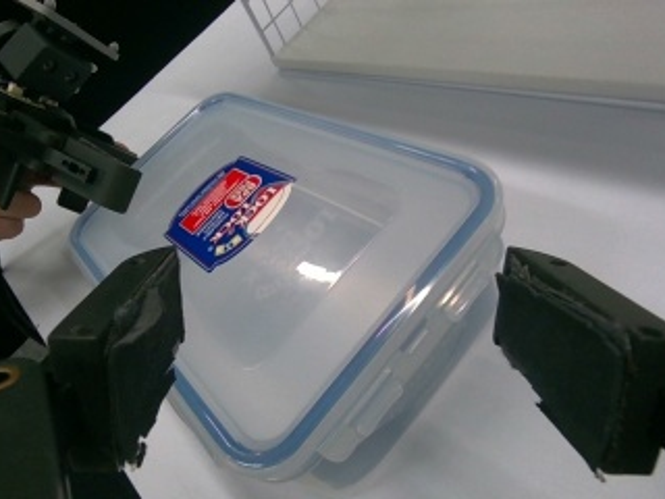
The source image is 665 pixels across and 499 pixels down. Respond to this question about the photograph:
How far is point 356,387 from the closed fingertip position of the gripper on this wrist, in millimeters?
36

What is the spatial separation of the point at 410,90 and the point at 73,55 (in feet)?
0.686

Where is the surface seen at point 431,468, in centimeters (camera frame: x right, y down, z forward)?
(3.6, 8.1, 16.9)

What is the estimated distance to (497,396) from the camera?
17.6 centimetres

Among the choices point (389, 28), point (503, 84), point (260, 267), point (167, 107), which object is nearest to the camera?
point (260, 267)

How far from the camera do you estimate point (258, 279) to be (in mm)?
157

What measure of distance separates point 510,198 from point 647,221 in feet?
0.180

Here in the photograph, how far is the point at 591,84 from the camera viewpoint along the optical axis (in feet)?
0.782

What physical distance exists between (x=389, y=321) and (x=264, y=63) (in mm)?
344

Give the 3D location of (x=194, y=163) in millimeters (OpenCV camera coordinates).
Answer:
(-69, -43, 219)

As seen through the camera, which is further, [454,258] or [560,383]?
[454,258]

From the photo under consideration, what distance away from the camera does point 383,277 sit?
13.9 centimetres

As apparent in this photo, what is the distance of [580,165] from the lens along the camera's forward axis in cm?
22.1

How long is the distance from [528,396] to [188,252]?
14.1cm

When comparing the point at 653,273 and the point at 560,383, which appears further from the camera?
the point at 653,273

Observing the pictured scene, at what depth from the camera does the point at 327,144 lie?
0.186m

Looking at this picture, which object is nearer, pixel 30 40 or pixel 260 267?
pixel 260 267

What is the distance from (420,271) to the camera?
13.7 cm

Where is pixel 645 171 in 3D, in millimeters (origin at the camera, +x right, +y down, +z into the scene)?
(137, -34, 207)

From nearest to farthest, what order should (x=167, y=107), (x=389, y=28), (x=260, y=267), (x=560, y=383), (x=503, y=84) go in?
(x=560, y=383) → (x=260, y=267) → (x=503, y=84) → (x=389, y=28) → (x=167, y=107)

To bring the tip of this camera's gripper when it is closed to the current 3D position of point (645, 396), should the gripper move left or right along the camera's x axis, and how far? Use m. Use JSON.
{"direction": "right", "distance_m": 0.045}

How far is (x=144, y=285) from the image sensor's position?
0.078 metres

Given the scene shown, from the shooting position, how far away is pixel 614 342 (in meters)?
0.069

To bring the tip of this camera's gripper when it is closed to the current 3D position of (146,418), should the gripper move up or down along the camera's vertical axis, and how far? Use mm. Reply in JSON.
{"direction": "down", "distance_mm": 22}

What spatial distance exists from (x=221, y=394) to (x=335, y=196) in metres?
0.079

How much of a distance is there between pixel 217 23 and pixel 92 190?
0.375 metres

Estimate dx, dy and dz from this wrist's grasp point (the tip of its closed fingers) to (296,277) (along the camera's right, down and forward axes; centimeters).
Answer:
(-1.3, 0.3, 3.8)
